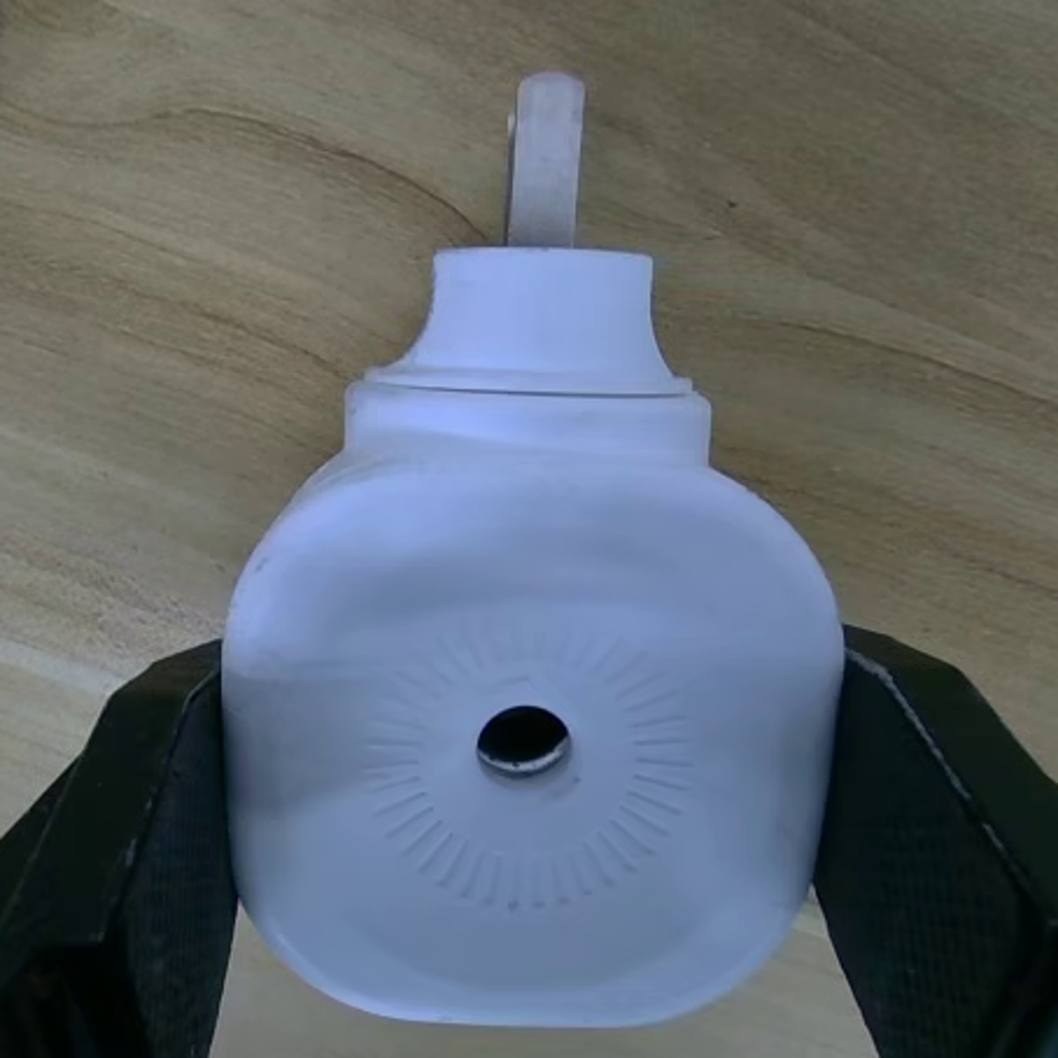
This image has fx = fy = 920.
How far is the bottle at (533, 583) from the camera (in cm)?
8.4
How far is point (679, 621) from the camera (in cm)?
7.9
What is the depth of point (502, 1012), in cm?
8.6
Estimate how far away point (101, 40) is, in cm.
10.3
